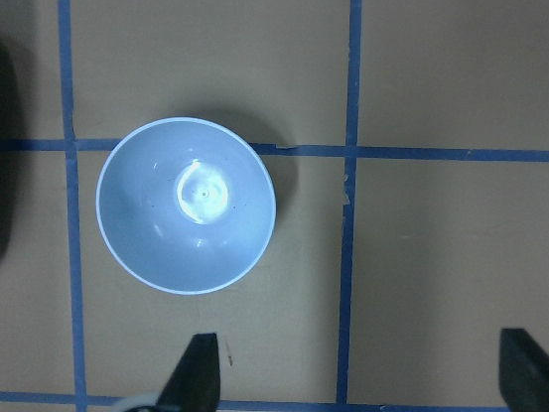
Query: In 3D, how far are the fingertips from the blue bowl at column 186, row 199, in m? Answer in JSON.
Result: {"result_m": 0.273}
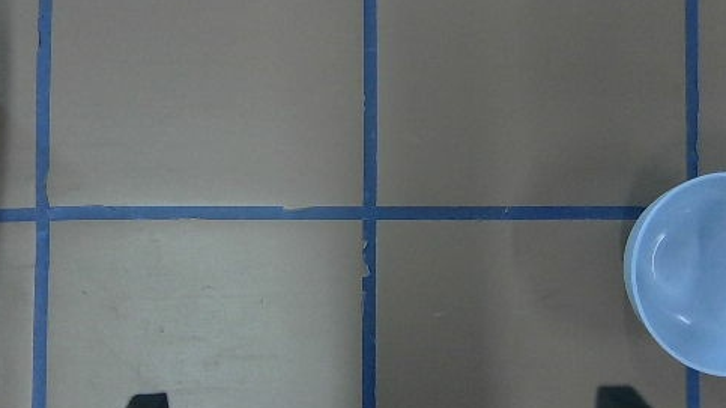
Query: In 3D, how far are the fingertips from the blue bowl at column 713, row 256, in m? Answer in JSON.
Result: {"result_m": 0.447}
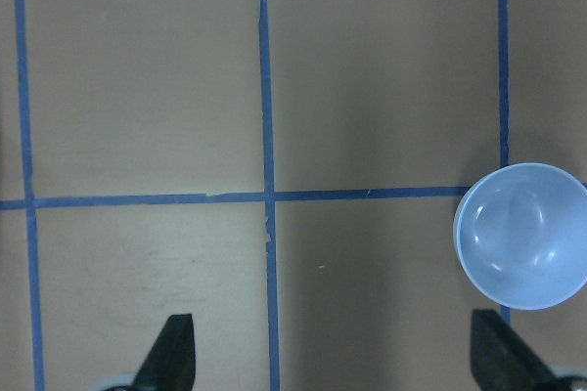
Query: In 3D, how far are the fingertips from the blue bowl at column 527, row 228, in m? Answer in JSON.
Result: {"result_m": 0.380}
